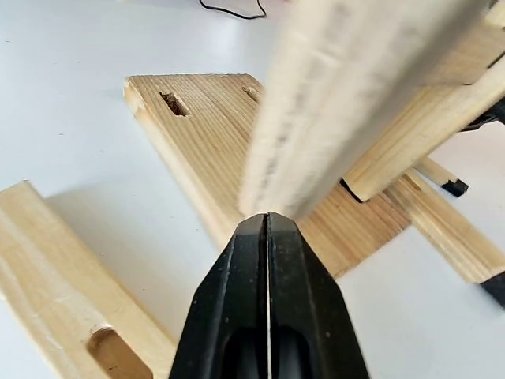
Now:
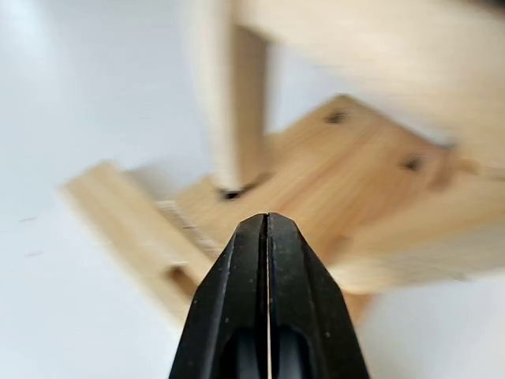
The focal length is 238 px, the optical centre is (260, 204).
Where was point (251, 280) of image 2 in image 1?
on the gripper
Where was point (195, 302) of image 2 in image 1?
on the gripper
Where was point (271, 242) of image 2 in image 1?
on the gripper
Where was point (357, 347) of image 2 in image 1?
on the gripper
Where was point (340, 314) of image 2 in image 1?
on the gripper
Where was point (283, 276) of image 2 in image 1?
on the gripper
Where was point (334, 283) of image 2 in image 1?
on the gripper
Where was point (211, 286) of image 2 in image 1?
on the gripper
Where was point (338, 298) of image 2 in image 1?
on the gripper
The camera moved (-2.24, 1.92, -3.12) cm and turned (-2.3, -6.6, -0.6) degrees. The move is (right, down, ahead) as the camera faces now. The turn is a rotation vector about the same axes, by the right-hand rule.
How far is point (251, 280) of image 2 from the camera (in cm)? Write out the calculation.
Same point in image 1: it moves with the camera, so can't triangulate
Estimated depth ≈ 6.2 cm
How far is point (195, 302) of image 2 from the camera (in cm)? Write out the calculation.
Same point in image 1: it moves with the camera, so can't triangulate
Estimated depth ≈ 6.1 cm
